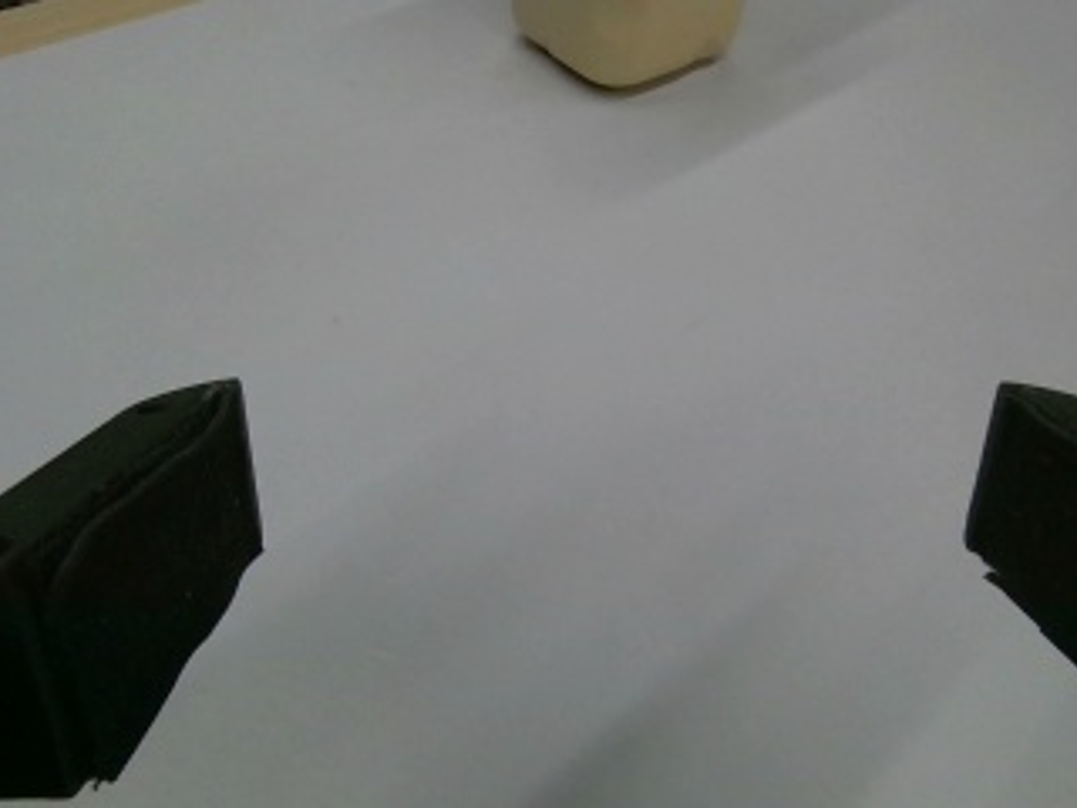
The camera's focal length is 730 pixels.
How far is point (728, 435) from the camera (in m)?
0.199
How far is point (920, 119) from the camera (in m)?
0.299
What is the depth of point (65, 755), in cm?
6.0
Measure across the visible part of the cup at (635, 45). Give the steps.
Real size ~ 8.4 cm
Opposite edges: (533, 45), (728, 45)
Size in the image = 728 - 533 = 195 px
